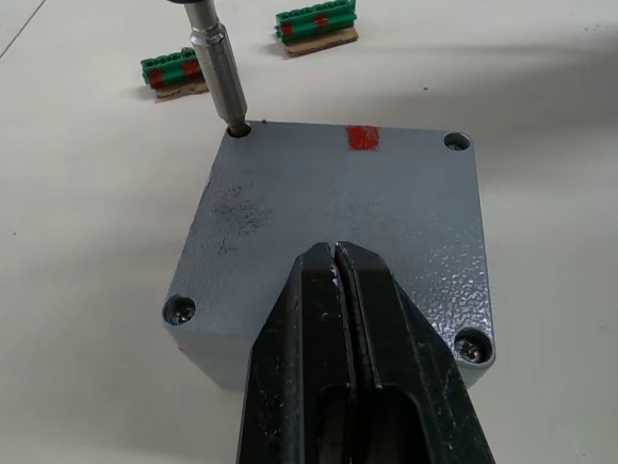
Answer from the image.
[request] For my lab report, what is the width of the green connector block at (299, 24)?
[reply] It's about 16 mm across.
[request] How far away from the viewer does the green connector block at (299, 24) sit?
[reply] 242 mm, roughly.
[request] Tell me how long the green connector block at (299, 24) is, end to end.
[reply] Around 47 mm long.
